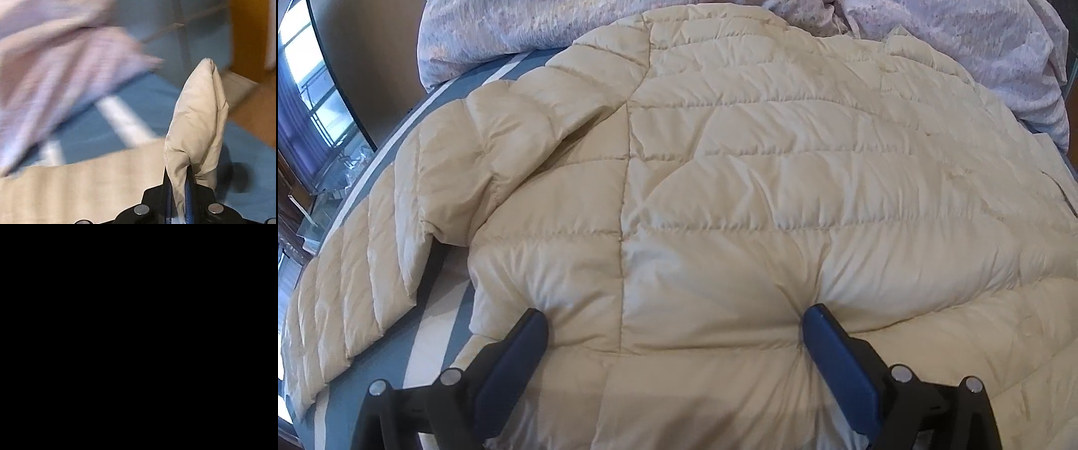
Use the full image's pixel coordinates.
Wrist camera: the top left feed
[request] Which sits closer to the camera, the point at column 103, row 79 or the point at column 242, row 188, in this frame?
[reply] The point at column 242, row 188.
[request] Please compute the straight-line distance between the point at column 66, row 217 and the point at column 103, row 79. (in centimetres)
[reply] 23.4 centimetres.
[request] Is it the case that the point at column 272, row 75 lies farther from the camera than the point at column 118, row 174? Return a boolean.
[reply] True
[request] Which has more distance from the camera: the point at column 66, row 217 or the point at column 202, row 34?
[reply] The point at column 202, row 34.
